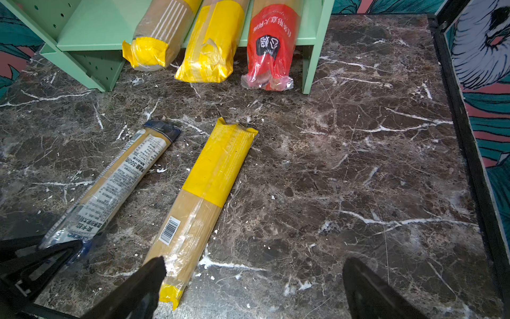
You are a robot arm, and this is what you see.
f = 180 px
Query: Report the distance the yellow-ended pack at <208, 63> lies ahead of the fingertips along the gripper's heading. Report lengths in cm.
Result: 21.2cm
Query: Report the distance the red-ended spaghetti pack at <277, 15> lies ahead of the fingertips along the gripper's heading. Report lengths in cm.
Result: 23.1cm
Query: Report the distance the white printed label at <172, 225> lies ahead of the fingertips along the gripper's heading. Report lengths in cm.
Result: 16.4cm
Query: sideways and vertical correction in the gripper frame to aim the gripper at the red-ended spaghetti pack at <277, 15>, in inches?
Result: 1.4in to the right / 5.8in up
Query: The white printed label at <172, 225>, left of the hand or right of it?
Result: left
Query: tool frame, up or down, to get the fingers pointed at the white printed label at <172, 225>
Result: down
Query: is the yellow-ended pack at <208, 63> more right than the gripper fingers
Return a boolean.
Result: false
